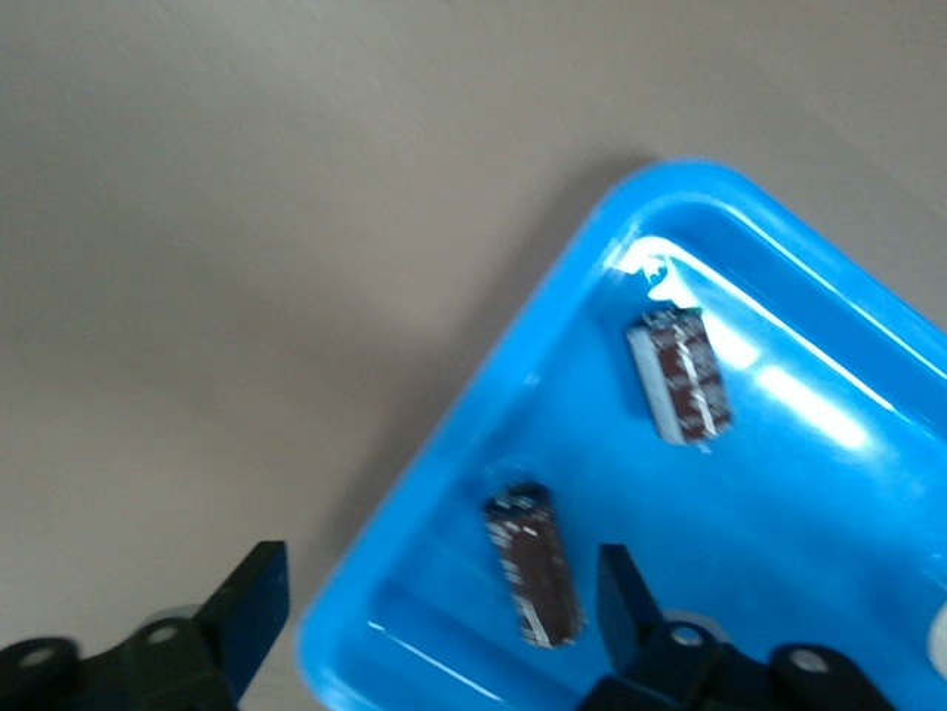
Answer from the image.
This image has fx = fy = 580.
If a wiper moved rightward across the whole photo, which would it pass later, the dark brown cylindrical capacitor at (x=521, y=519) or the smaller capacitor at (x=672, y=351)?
the smaller capacitor
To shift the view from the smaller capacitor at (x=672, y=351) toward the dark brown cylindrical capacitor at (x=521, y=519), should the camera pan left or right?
left
